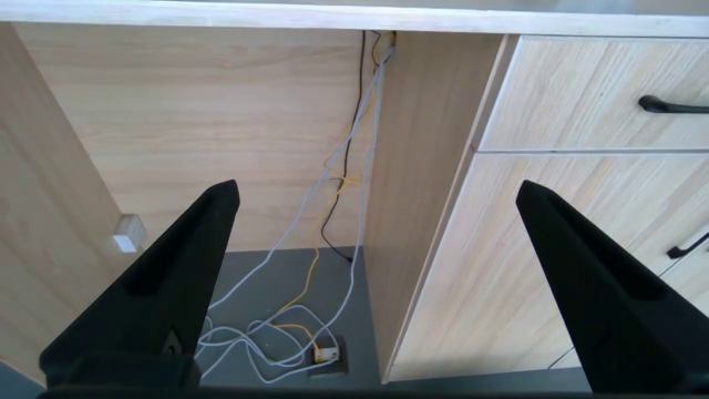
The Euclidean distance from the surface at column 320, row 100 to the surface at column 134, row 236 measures 65.8 centimetres.
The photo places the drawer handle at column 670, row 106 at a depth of 36.9 centimetres.
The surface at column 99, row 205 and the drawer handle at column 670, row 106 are 113.2 centimetres apart.
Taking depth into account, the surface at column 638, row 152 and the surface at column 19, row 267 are 103.6 centimetres apart.
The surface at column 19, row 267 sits 73.0 centimetres from the camera.
